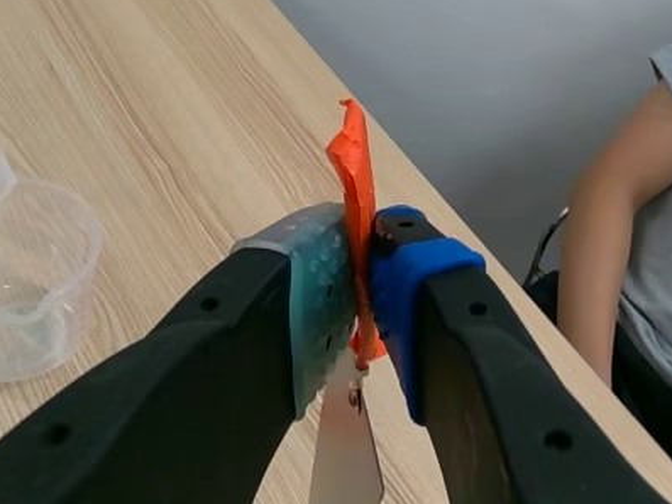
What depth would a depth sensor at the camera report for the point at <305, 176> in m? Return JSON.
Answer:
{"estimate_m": 0.58}
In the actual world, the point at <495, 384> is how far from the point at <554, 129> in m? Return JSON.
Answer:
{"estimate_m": 0.98}
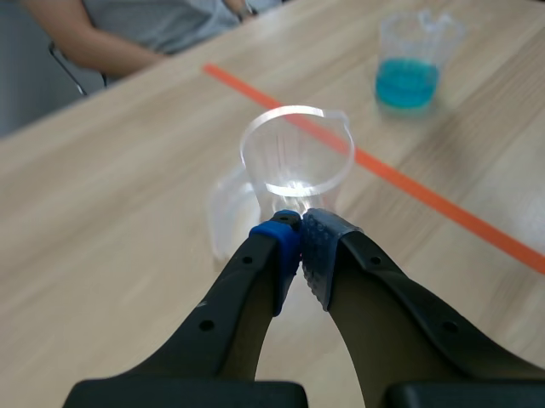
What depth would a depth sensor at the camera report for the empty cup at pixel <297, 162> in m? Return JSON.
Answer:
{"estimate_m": 0.34}
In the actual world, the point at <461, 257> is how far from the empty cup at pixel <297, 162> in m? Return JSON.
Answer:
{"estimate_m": 0.18}
